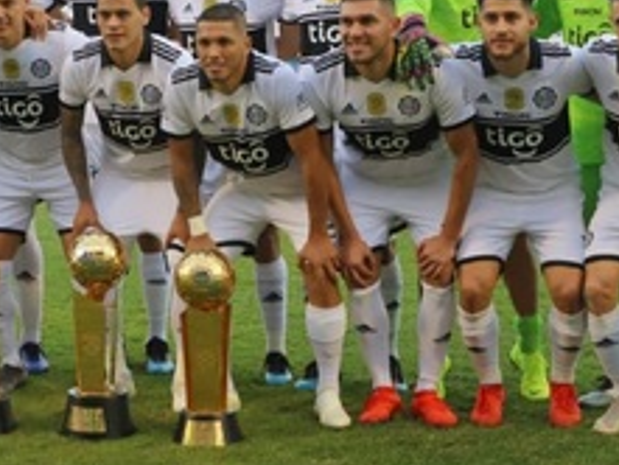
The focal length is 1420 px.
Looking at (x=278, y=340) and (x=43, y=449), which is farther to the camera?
(x=278, y=340)

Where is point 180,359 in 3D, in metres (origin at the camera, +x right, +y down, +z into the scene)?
(-0.52, 0.52, 5.74)

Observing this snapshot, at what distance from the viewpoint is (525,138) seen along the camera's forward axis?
5956 millimetres

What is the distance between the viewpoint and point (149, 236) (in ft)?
21.3

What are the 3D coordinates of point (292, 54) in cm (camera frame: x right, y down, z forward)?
(-8, -88, 704)

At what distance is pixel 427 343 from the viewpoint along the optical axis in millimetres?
5908

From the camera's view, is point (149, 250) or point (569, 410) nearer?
point (569, 410)

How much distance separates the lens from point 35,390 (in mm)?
6446

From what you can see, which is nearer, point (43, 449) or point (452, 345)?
point (43, 449)

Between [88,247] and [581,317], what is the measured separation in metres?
2.00

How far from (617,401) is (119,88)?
8.16ft

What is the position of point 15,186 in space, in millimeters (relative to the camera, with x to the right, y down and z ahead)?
(-1395, -219, 6643)

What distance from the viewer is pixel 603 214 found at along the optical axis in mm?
5886

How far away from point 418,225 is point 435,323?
45 cm

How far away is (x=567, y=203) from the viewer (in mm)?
6011

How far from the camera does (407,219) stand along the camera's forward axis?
20.1 ft

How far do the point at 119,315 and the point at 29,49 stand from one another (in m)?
1.46

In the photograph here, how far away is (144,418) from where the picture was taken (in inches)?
233

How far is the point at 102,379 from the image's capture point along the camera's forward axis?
5569 millimetres

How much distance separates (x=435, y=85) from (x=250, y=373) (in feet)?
5.93

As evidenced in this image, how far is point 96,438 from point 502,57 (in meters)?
2.21
